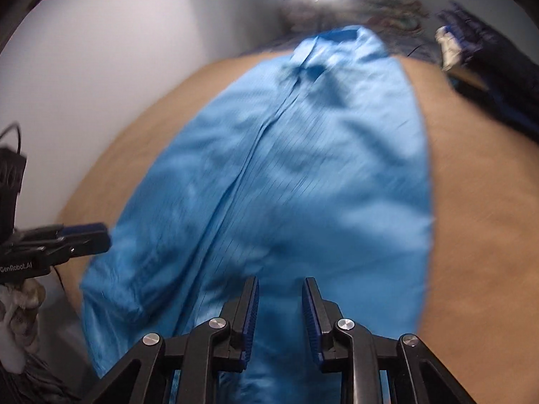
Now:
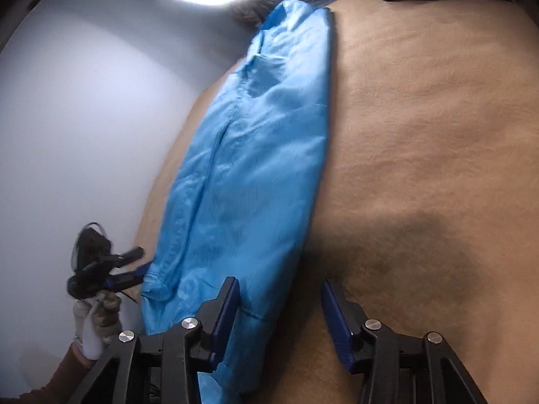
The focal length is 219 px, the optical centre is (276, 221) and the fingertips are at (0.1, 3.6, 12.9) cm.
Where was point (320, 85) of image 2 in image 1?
[426, 155]
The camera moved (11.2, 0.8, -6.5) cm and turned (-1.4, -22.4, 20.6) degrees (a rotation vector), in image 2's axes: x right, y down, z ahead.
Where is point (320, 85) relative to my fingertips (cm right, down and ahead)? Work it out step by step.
Match in image 1: (426, 155)
Lens distortion: too large to triangulate
Estimated depth ~ 16.6 cm
Right of the camera ~ 4.0 cm
Down from the camera ~ -12.3 cm
Offset = (right, down, depth) - fingertips = (4.0, -12.3, 16.6) - (0.1, 3.6, 12.9) = (3.9, -15.9, 3.7) cm
Between the fingers? no
